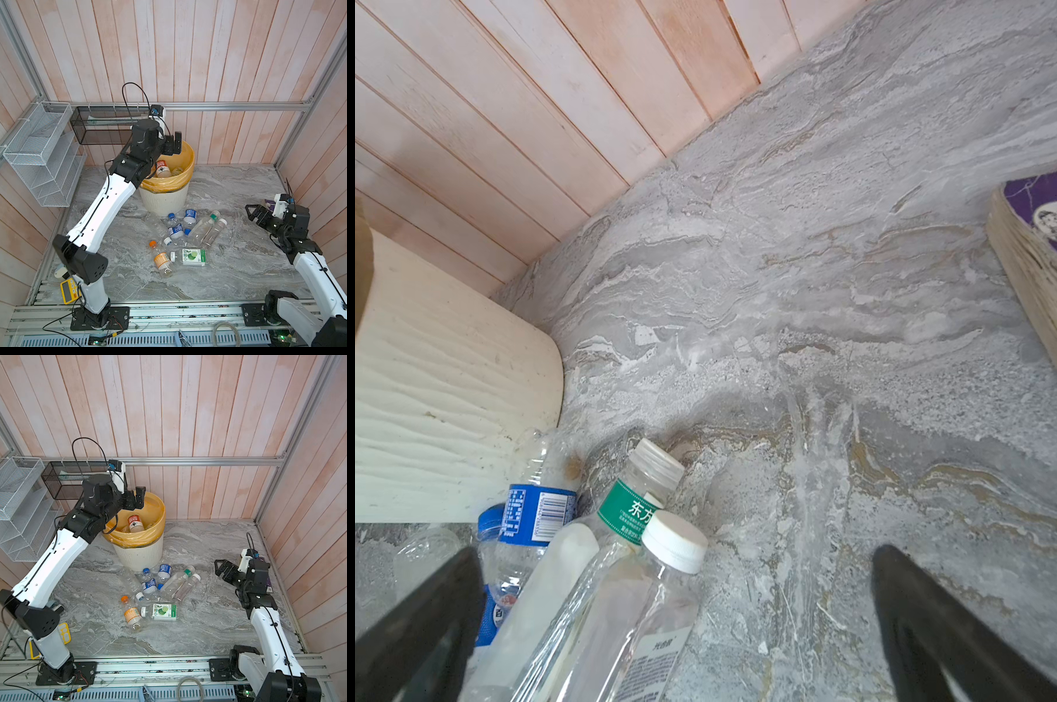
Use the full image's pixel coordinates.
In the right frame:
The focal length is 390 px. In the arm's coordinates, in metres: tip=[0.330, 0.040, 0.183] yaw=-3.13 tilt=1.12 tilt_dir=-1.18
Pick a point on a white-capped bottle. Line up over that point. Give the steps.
White-capped bottle: at (627, 607)
Going straight down, the gripper lands at: (859, 575)
Gap right in the image: about -0.114 m
Gap up in the image: about -0.013 m
Image right, in the arm's axes = (cos(yaw), sin(yaw)) = (cos(-3.13), sin(-3.13)) = (-1.000, -0.012)
Image up, in the arm's axes = (-sin(yaw), cos(yaw)) = (0.012, -1.000)
Move = gap right * image right + gap up * image up = -0.114 * (-1.000, -0.012) + (-0.013) * (0.012, -1.000) = (0.114, 0.014) m
New position = tip + move = (0.330, 0.040) + (0.114, 0.014) = (0.444, 0.054) m
Distance to move = sqrt(0.114^2 + 0.014^2) = 0.115 m
Lined up before the move (within 0.02 m)? 0.115 >= 0.02, so no
